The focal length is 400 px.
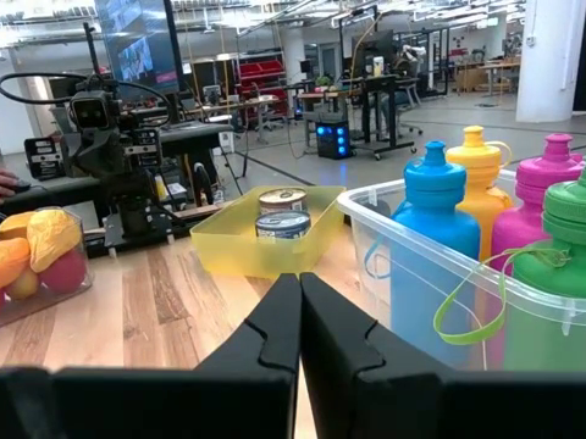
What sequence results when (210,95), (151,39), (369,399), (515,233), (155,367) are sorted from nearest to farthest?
(369,399), (515,233), (155,367), (151,39), (210,95)

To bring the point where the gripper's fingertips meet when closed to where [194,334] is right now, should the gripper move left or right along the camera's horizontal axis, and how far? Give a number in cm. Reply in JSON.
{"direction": "left", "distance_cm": 11.7}

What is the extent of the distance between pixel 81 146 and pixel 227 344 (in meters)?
0.549

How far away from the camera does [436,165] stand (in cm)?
33.3

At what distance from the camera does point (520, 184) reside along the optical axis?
324mm

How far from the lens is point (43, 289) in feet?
1.740

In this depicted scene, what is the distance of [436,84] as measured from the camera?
6.637 metres

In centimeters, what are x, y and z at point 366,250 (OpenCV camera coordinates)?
(7.4, 3.2, 40.9)

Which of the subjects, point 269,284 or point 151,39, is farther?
point 151,39

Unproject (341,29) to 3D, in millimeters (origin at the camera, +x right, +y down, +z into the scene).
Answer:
(663, -2650, 5597)

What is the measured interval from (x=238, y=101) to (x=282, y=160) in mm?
1289

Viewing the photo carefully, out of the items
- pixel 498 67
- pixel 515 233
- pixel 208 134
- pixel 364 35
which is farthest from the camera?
pixel 498 67

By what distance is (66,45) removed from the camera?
531.0 centimetres

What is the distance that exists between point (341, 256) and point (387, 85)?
472.3cm

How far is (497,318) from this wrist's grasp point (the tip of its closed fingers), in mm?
157

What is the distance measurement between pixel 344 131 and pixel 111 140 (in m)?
5.012

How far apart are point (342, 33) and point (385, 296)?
599.2 cm

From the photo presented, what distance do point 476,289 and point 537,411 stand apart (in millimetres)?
231

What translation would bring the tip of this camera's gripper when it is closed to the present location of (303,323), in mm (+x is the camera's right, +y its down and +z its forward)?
(1, 3, -24)

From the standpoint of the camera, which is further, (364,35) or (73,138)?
(364,35)

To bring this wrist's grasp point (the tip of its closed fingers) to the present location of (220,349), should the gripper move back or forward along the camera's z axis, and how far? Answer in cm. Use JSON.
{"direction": "back", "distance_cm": 4.7}

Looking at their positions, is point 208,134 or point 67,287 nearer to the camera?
point 67,287

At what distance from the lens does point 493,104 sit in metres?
6.723

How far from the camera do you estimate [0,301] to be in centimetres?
49.2

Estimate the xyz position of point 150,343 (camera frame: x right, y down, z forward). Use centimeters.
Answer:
(-16.4, 14.3, 44.4)

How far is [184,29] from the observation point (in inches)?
212.25

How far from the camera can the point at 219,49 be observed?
18.625 feet
